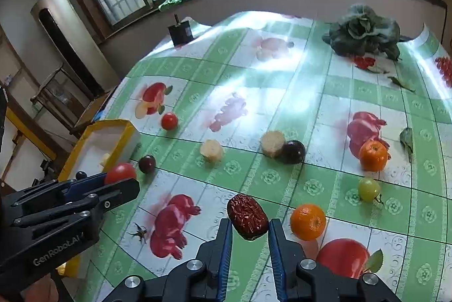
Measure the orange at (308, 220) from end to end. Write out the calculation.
True size ≈ 3.5 cm
Endpoints: (308, 203), (308, 241)
Apparent size = 241 − 203 = 38 px
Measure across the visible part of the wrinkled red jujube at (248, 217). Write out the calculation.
True size ≈ 3.0 cm
Endpoints: (234, 196), (260, 236)
Apparent size = √((260 − 234)² + (236 − 196)²) = 48 px
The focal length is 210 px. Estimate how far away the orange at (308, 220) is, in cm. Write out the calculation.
Depth = focal length × true size / apparent size = 210 × 3.5 / 38 = 19.3 cm
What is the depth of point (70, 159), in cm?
33.6
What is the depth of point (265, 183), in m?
0.24
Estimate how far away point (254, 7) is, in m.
0.94
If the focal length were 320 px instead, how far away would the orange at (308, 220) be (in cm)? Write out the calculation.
Depth = focal length × true size / apparent size = 320 × 3.5 / 38 = 29.5 cm
